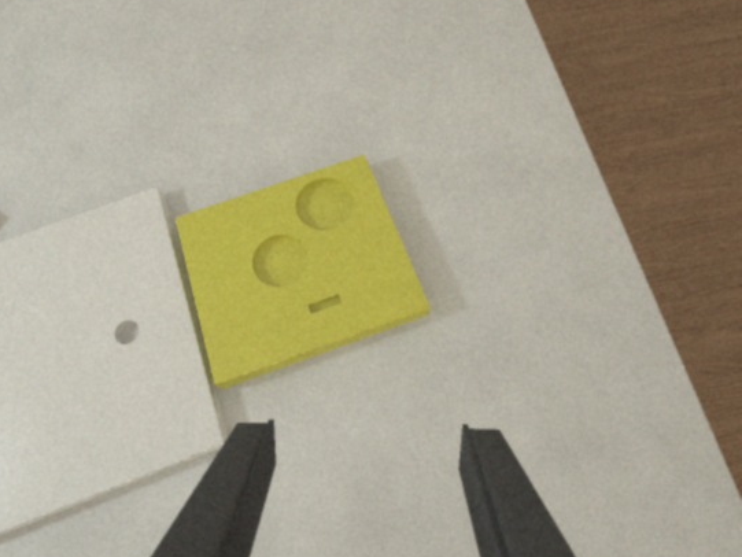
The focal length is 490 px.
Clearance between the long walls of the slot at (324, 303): 0.6 centimeters
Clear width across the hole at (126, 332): 1.5 centimeters
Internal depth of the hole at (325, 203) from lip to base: 0.5 centimeters
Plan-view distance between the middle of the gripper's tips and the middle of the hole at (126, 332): 16.5 centimeters
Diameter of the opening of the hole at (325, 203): 3.8 centimeters
